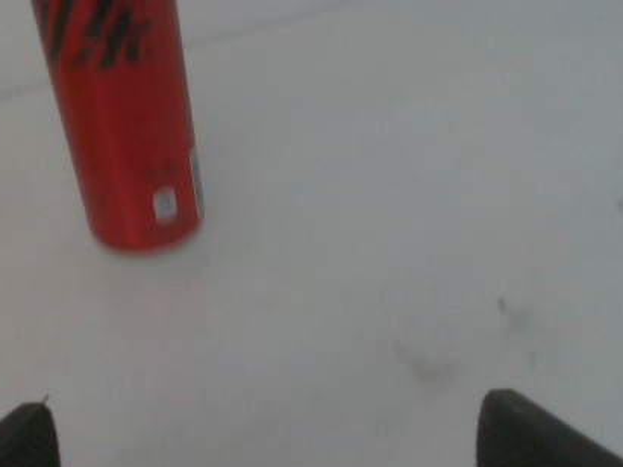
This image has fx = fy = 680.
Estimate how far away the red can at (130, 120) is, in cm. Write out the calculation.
Physical size ~ 5.2 cm
Edge pixels: (64, 129), (190, 112)
Apparent size = sqrt((190 - 64)**2 + (129 - 112)**2) = 127 px
Distance from the camera = focal length * physical size / apparent size = 680 * 5.2 / 127 = 27.8 cm
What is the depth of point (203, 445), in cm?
23.9
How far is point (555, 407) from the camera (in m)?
0.244
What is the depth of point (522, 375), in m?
0.256
